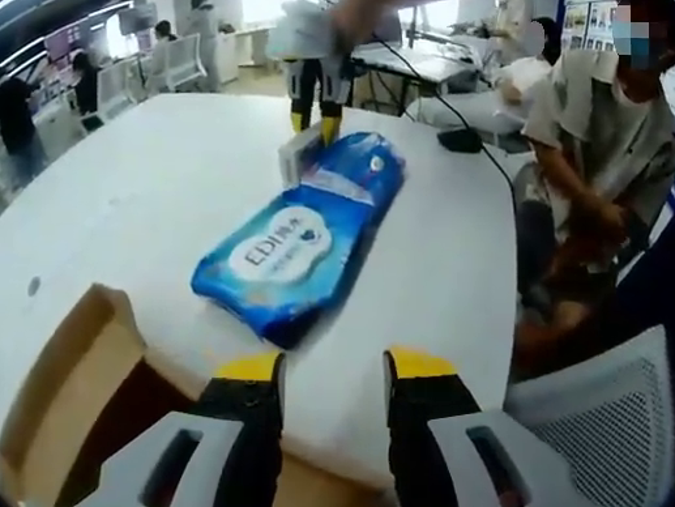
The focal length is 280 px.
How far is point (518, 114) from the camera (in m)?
1.11
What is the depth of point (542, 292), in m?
0.55
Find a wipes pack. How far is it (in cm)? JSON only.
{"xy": [290, 264], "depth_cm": 24.2}
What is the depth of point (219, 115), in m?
0.58
